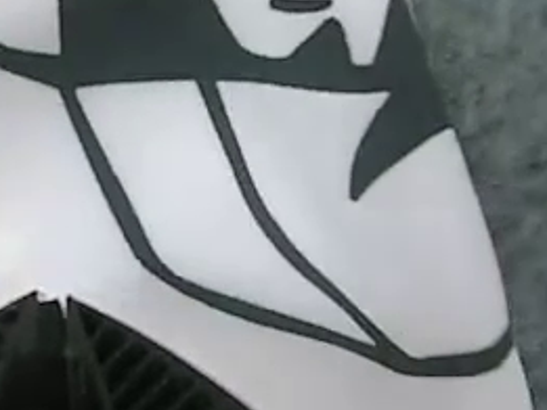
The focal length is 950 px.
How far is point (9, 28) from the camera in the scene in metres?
0.138

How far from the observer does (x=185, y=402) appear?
4.31 inches

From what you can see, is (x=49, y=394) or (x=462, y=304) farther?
(x=462, y=304)

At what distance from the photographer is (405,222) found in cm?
15.4

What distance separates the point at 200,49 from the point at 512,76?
54mm

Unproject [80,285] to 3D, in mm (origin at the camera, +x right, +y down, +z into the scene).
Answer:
(-31, 13, 150)

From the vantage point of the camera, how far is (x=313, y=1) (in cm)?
14.6

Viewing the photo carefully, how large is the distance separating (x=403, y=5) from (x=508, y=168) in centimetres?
3.8

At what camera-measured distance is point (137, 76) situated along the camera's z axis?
145 mm

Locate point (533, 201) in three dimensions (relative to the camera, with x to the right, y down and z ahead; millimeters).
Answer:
(44, -1, 174)

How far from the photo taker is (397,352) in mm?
162

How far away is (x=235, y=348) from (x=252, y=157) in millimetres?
32

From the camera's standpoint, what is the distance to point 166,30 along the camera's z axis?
144mm

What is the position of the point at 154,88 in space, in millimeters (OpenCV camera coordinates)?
(-18, -18, 145)

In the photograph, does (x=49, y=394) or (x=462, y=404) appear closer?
(x=49, y=394)

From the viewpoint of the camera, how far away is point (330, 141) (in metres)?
0.150

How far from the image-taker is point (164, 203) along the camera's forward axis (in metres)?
0.150

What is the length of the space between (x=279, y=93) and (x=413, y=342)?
0.154 feet

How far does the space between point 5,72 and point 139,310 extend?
0.144ft

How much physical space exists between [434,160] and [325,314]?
0.031 metres
